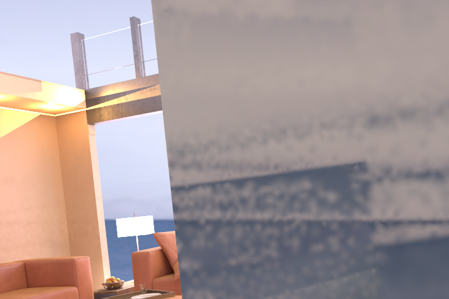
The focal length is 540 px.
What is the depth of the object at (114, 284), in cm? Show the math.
Opposite edges: (102, 285), (123, 283)
True size ≈ 23.6 cm
Size in the image = √((123 - 102)² + (285 - 283)²) = 21 px
Distance from the camera = focal length · true size / size in the image = 540 · 23.6 / 21 = 606.9 cm
